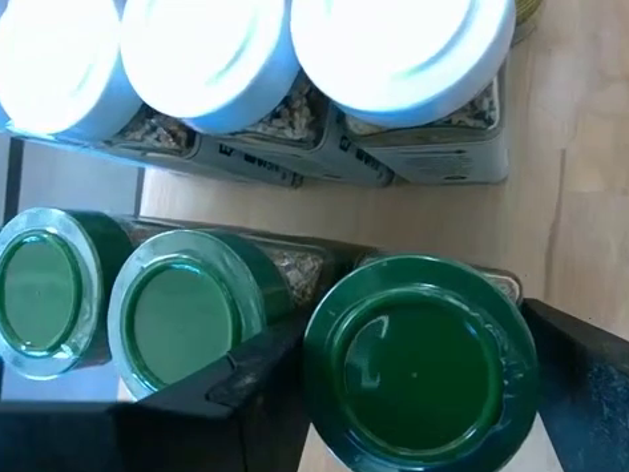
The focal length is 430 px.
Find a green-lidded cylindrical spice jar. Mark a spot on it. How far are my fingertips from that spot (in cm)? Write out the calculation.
Where the fingertips would meet: at (419, 318), depth ~ 11.0 cm
Green-lidded cylindrical spice jar: at (416, 370), depth ~ 7.7 cm
Ahead = object depth - fingertip depth = 7.7 - 11.0 = -3.3 cm
Right of the fingertips ~ -0.3 cm
Down from the fingertips ~ 0.4 cm
Distance = sqrt(ahead**2 + right**2 + down**2) = sqrt((-3.3)**2 + (-0.3)**2 + 0.4**2) = 3.3 cm
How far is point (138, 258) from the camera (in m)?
0.096
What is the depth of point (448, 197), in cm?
22.9
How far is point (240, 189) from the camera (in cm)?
26.6
